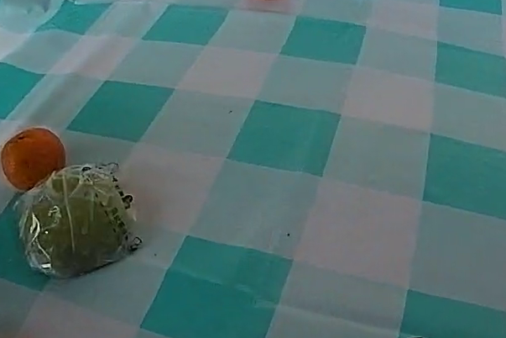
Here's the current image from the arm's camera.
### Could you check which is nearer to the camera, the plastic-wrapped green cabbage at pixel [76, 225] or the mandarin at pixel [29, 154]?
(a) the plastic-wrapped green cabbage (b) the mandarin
a

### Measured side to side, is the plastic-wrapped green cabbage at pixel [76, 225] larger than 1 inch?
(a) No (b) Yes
b

